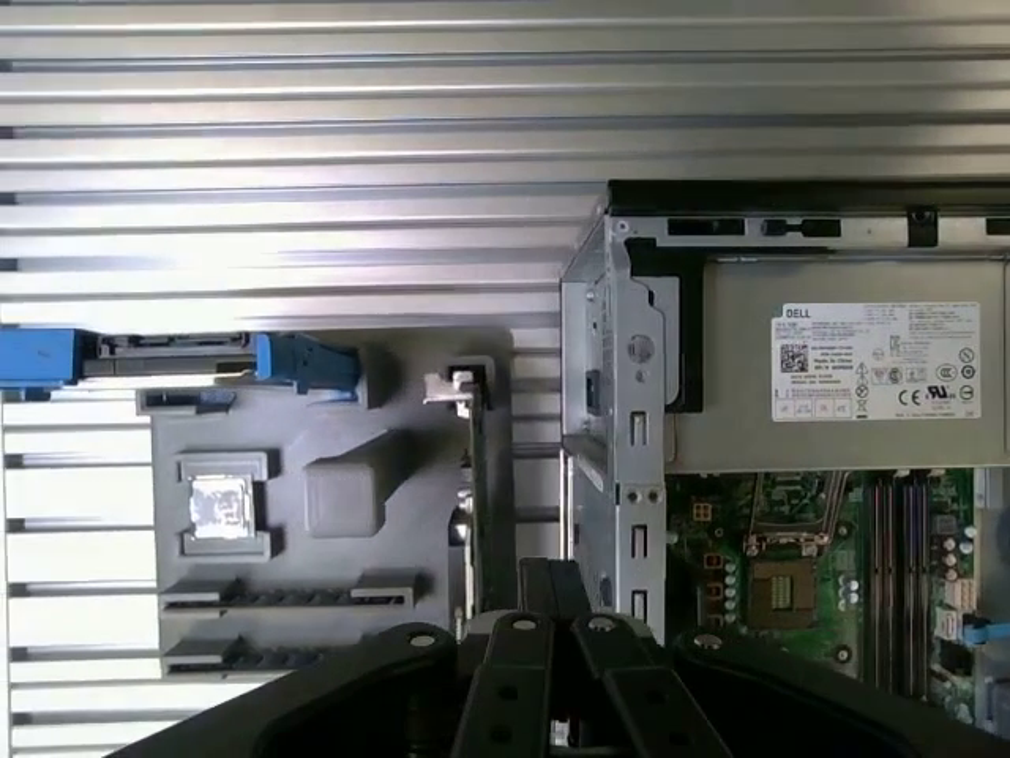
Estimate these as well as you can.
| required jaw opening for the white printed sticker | 42mm |
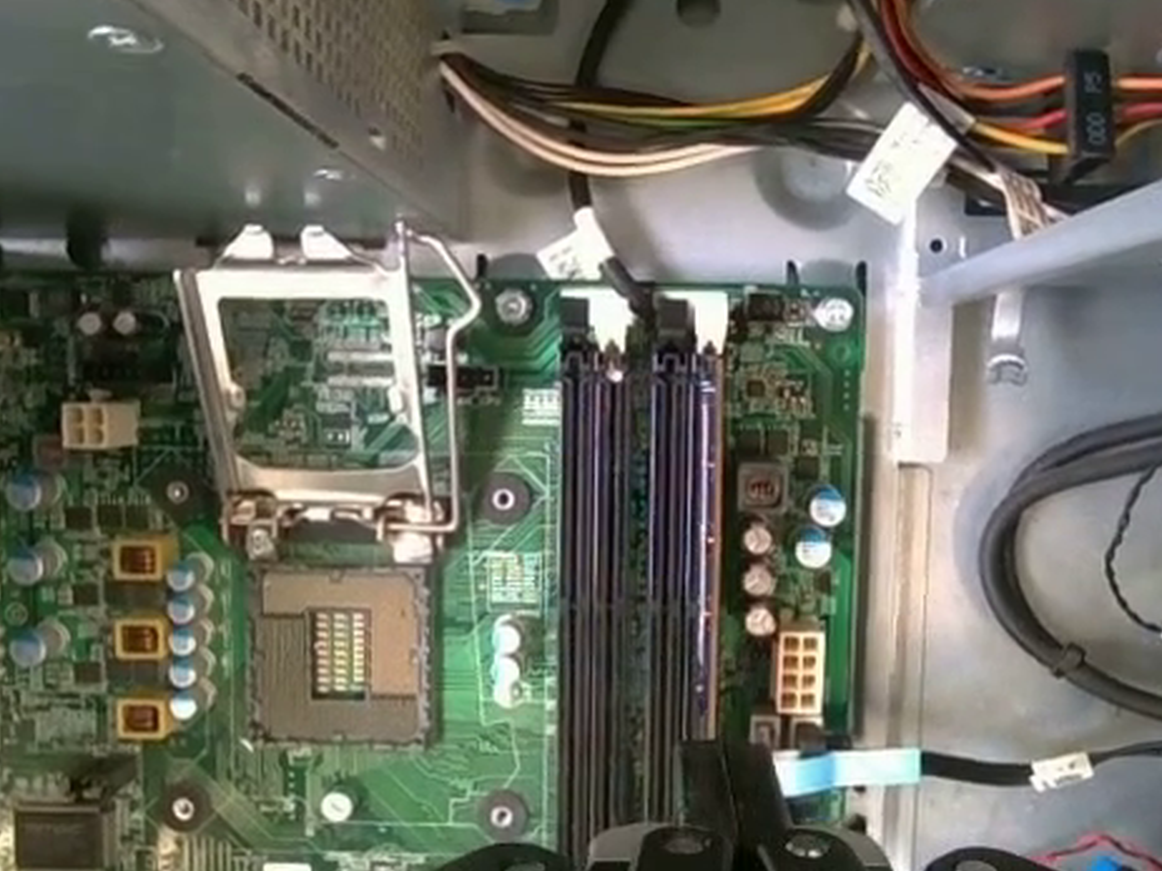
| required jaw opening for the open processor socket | 40mm |
